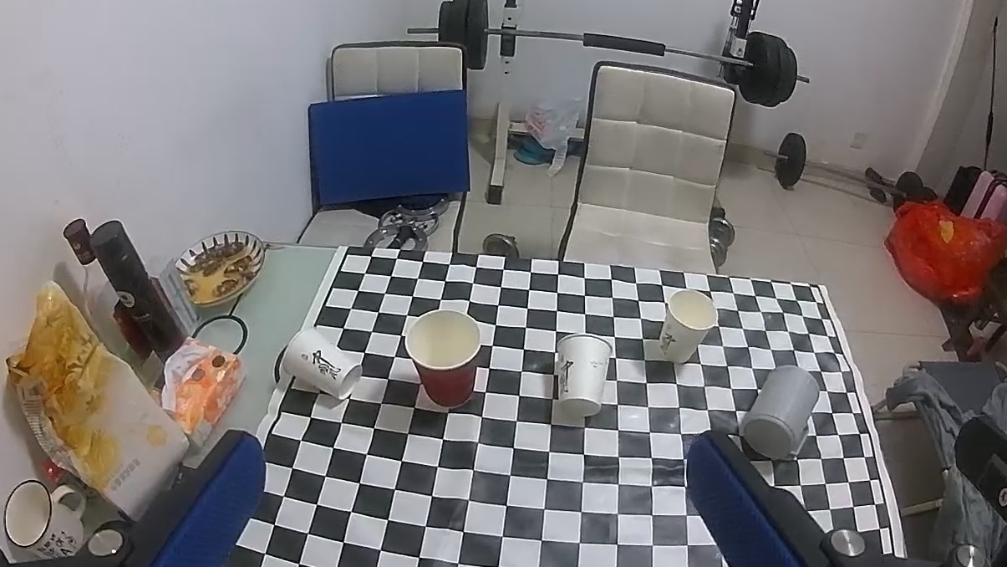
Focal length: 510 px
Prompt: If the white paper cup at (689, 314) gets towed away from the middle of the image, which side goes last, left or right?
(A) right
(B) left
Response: B

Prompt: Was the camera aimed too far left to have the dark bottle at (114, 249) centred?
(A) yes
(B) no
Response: B

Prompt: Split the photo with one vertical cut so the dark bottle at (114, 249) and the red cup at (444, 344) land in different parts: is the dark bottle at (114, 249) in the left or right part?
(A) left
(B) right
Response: A

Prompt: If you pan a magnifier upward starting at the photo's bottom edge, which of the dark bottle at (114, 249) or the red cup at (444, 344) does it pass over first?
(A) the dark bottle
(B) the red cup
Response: B

